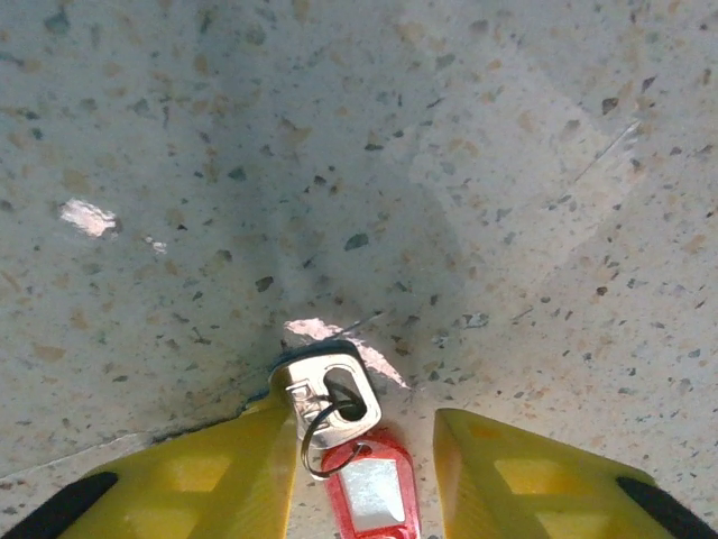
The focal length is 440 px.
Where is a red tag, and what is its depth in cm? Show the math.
Location: (373, 493)
Edge pixels: (328, 493), (415, 481)
Size in the image = √((415 - 328)² + (493 - 481)²) = 88 px
True size ≈ 2.2 cm
Distance from the camera = focal length · true size / size in the image = 440 · 2.2 / 88 = 11.0 cm
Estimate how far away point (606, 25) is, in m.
0.068
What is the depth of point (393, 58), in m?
0.066
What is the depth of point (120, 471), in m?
0.065
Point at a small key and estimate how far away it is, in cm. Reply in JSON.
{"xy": [318, 375], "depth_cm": 9.0}
